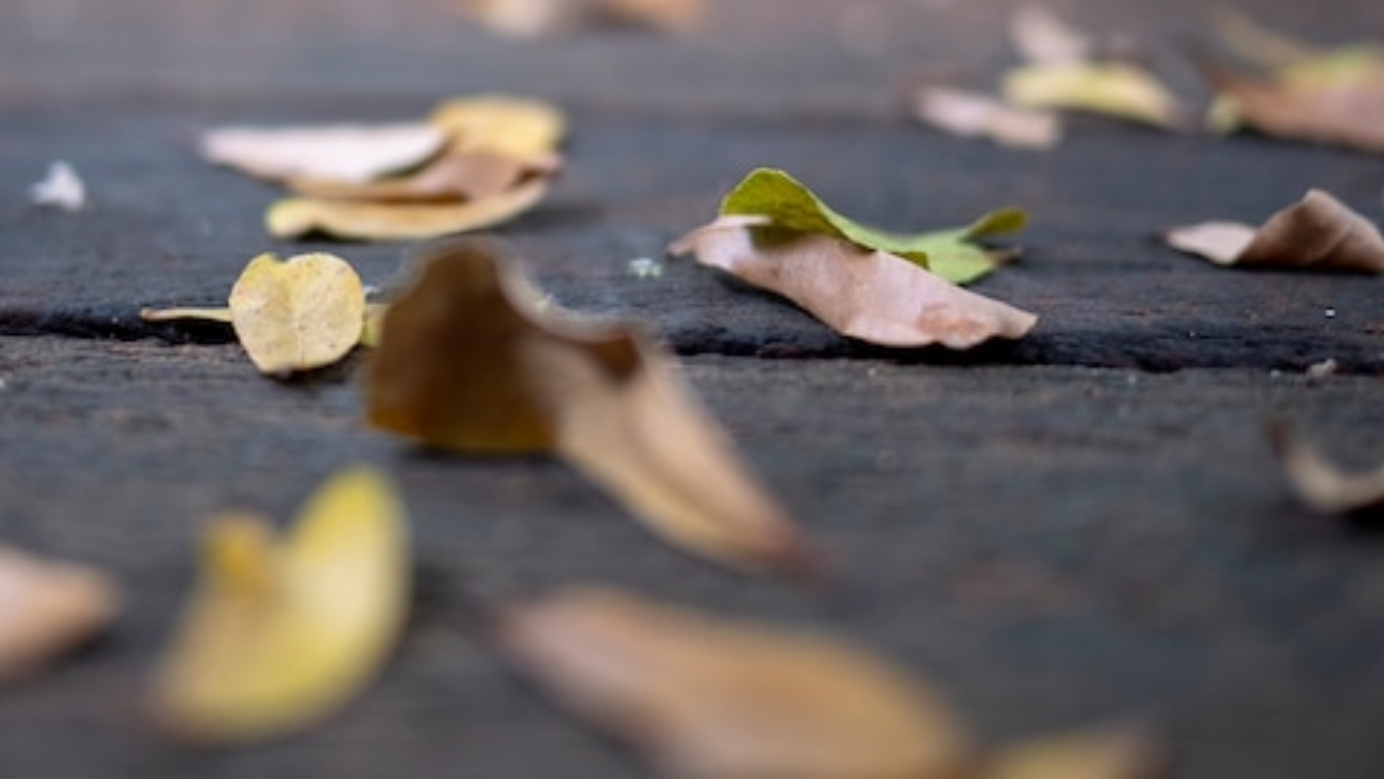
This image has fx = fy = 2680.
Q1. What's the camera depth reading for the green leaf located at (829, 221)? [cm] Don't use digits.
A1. thirty-six centimetres

